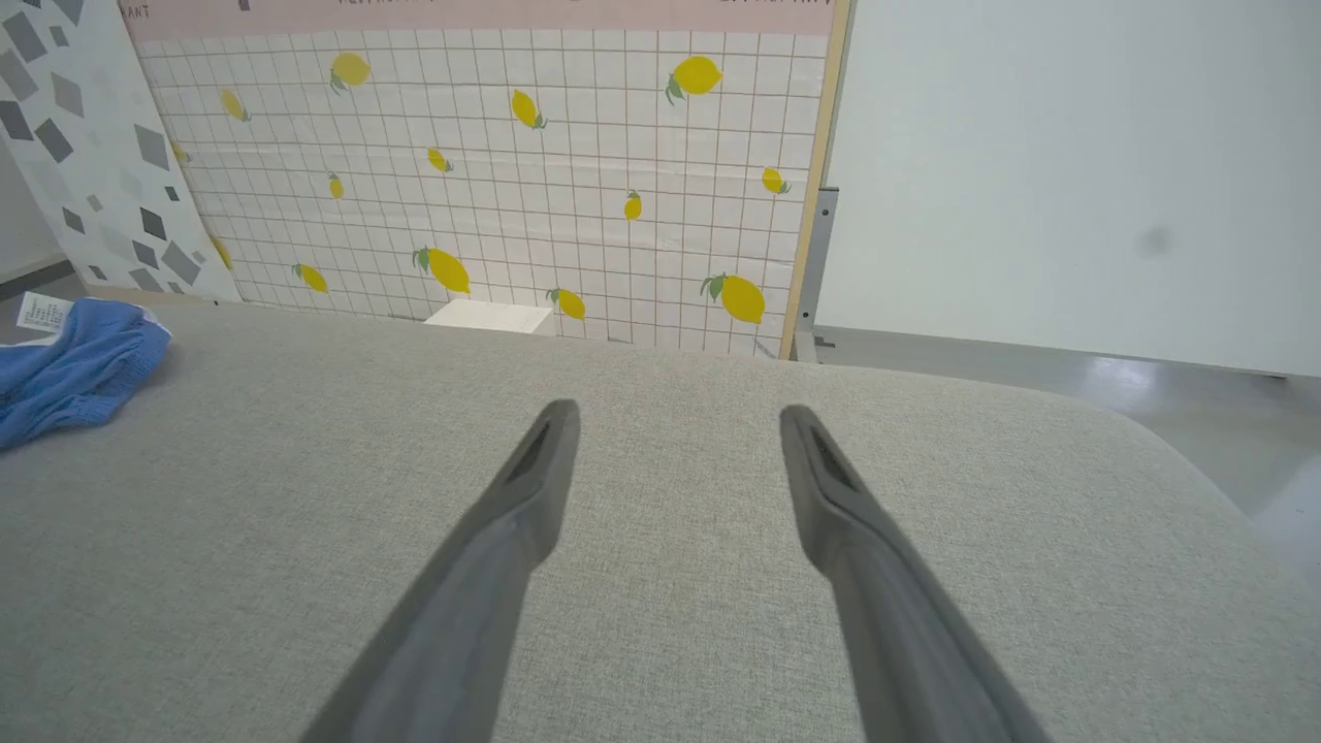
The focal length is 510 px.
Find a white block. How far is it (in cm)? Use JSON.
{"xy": [497, 313], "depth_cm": 99.8}
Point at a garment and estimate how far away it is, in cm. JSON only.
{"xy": [89, 349], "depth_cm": 34.6}
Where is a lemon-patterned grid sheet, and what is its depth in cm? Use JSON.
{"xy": [571, 161], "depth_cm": 85.3}
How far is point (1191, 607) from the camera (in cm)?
25.1
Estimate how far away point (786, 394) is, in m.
0.397
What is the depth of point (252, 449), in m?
0.321
